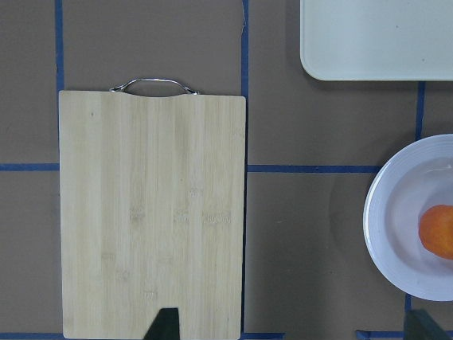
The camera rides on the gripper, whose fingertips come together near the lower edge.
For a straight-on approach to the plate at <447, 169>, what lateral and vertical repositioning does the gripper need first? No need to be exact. 24cm to the right and 5cm up to line up with the plate at <447, 169>.
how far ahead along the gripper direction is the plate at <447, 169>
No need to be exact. Estimated 35cm.
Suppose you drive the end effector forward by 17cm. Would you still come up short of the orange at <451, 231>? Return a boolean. True
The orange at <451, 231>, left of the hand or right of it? Looks like right.
